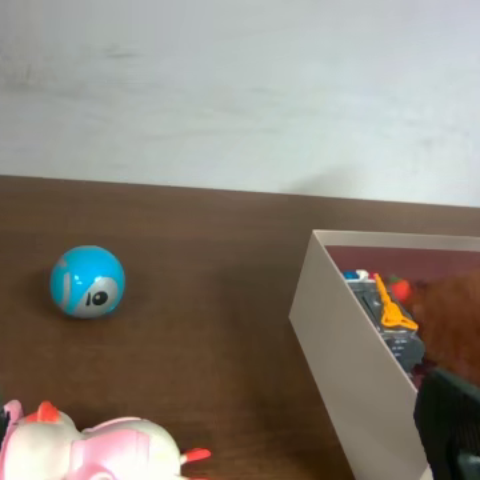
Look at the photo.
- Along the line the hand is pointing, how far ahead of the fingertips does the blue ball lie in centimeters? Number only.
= 21.6
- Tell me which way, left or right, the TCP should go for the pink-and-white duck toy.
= left
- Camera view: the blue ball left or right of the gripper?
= left
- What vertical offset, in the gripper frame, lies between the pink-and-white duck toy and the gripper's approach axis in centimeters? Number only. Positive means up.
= -11.2
